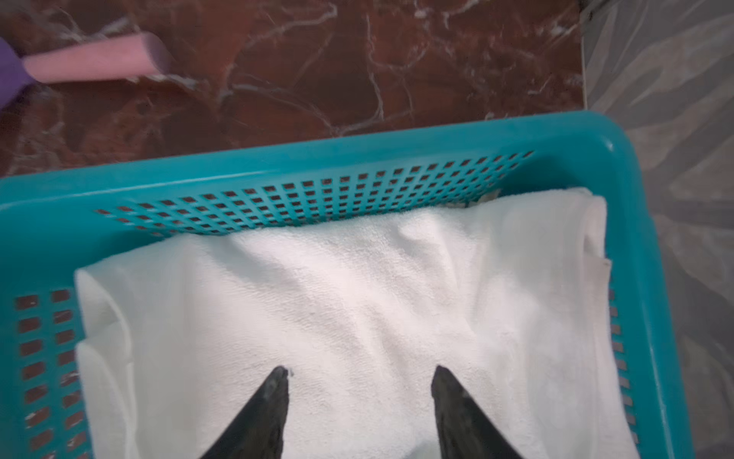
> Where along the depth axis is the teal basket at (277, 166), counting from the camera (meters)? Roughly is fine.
Looks like 0.13 meters.
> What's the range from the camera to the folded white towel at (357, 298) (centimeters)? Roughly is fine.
Around 19 centimeters.
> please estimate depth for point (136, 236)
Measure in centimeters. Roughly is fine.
Maybe 16 centimeters.
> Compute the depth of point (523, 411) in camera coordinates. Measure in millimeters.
Estimated at 177 millimeters.
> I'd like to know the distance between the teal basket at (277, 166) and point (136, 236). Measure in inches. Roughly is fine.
It's about 4 inches.
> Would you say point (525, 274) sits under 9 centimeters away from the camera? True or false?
False
